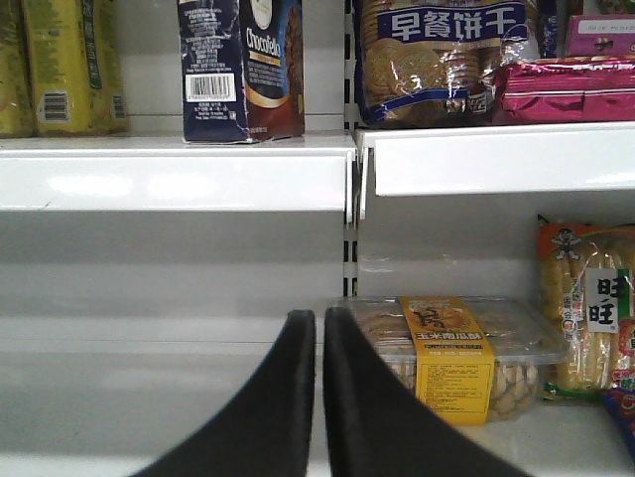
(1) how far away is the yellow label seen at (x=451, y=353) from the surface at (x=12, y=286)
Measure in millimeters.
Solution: I'd say 568 millimeters.
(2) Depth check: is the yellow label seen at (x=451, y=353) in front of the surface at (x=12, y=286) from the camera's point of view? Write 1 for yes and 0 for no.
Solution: 1
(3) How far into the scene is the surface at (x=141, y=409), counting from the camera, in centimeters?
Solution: Estimated at 54.7 centimeters.
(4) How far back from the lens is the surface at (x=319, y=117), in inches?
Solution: 22.5 inches.
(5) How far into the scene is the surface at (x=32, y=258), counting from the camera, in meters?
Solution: It's roughly 0.644 meters from the lens.
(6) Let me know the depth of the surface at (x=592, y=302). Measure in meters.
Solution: It's roughly 0.531 meters from the lens.
